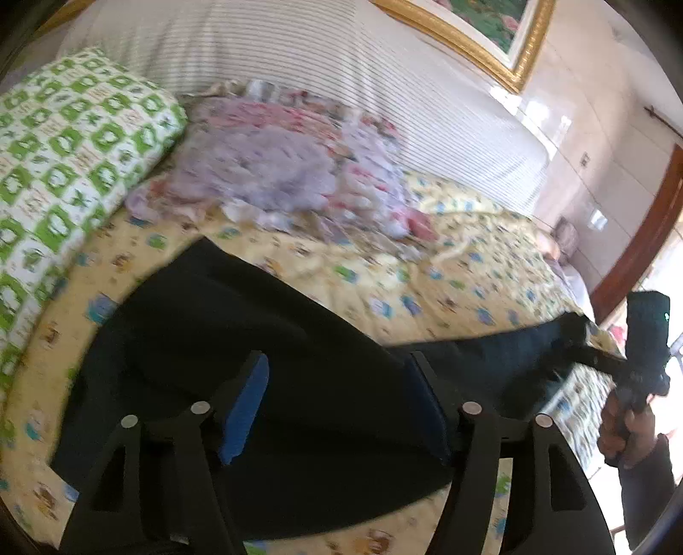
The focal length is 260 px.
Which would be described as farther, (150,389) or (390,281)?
(390,281)

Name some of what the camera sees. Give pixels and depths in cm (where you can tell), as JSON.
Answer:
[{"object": "yellow patterned bedspread", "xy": [448, 273], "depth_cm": 38.6}, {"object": "striped headboard", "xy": [298, 56]}, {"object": "green-and-white pillow", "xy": [64, 149]}]

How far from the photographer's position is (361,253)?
34.6 cm

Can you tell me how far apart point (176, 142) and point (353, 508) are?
495 millimetres

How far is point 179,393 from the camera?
0.142 meters

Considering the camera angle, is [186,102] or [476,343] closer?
[476,343]

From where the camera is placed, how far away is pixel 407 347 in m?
0.241

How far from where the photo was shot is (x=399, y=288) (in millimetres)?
345

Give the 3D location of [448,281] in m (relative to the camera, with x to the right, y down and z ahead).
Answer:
(0.171, -0.010, 0.375)

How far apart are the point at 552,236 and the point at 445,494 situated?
1.689 m

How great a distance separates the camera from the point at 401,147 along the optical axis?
515mm

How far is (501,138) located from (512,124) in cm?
8.9

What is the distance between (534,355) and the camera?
289mm

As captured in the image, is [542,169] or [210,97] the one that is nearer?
[210,97]

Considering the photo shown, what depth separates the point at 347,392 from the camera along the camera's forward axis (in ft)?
0.551

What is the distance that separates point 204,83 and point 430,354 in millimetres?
534

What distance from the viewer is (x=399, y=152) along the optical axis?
52.2 cm

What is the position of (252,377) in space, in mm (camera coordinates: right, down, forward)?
(-31, 34, 92)
